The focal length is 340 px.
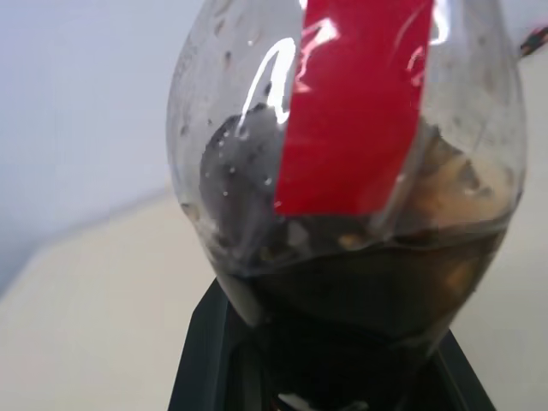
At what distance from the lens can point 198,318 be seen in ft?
0.22

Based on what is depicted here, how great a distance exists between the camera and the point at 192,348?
63 millimetres

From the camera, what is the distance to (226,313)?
66 millimetres

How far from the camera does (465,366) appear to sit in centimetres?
6.3

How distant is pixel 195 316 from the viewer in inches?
2.68

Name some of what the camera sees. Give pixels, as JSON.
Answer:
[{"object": "red tag", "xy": [354, 103]}]

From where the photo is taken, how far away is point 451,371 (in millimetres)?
62

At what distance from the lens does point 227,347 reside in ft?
0.20
